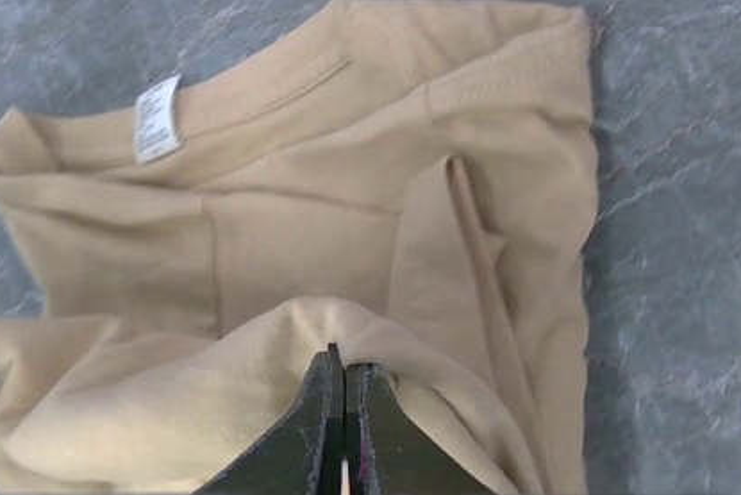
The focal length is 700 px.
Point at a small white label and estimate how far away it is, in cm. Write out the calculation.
Position in the image: (156, 136)
Opposite edges: (156, 85), (158, 158)
Apparent span = √((158 - 156)² + (158 - 85)²) = 73 px
True span ≈ 3.1 cm
Distance from the camera = focal length × true span / apparent span = 700 × 3.1 / 73 = 29.7 cm
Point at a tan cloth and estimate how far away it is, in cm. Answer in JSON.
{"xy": [374, 190], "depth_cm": 24.3}
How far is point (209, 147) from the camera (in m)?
0.283
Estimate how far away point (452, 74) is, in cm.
21.1
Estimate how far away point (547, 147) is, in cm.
21.0
